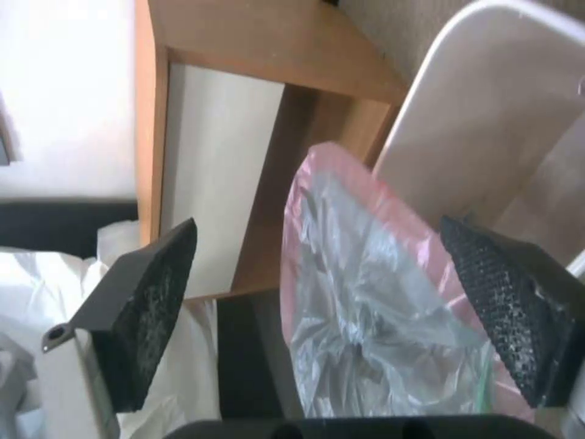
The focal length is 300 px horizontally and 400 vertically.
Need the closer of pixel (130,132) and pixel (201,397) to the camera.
It looks like pixel (201,397) is nearer.
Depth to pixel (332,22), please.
It's roughly 0.62 meters from the lens.
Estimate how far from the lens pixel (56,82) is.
Looks like 0.59 meters.
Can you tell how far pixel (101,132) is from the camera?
0.67 meters, roughly.
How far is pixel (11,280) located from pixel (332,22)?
0.79 meters
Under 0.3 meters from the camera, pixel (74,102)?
no
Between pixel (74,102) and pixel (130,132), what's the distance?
0.12 meters
